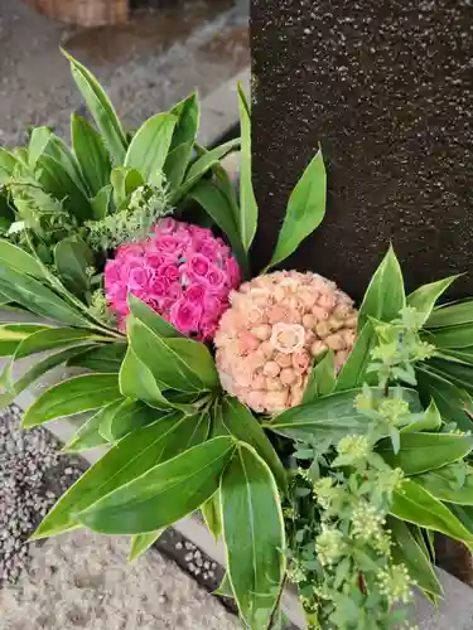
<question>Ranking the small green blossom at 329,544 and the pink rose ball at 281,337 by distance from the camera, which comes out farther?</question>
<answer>the pink rose ball</answer>
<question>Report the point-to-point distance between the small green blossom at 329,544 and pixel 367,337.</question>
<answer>approx. 0.27 meters</answer>
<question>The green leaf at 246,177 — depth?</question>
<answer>approx. 1.52 meters</answer>
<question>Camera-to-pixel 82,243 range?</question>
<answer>approx. 1.56 meters</answer>
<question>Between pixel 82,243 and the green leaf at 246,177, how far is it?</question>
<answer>approx. 0.23 meters</answer>
